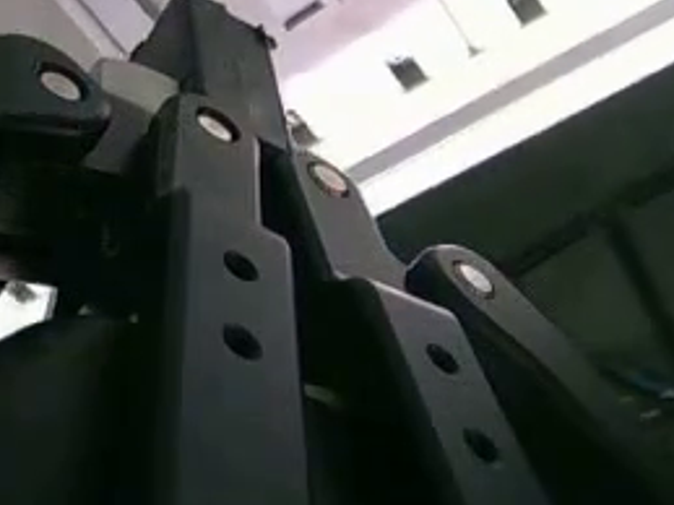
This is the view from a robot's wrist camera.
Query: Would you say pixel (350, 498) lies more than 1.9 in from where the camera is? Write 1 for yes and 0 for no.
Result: 1
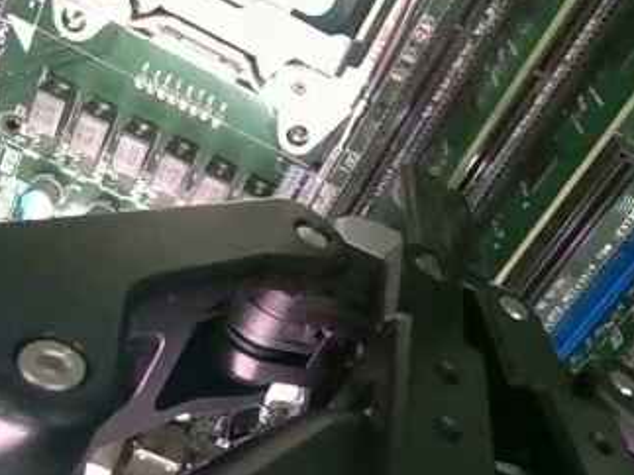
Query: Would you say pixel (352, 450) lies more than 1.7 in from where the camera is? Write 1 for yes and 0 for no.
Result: 1
